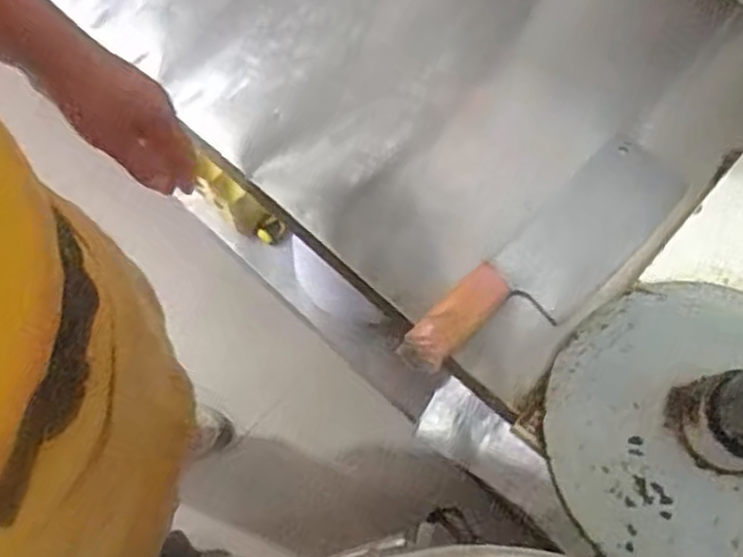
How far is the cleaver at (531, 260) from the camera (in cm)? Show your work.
Opposite edges: (430, 370), (655, 158)
Actual span ~ 25.2 cm
Apparent span = sqrt((655 - 430)**2 + (370 - 158)**2) = 309 px
Focal length ~ 760 px
Distance = focal length * actual span / apparent span = 760 * 25.2 / 309 = 62.0 cm
